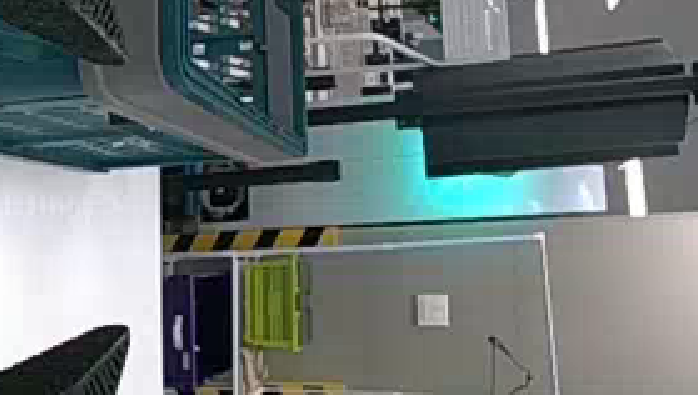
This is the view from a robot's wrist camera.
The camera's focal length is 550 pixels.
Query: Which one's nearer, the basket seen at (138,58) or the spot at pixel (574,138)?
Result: basket seen at (138,58)
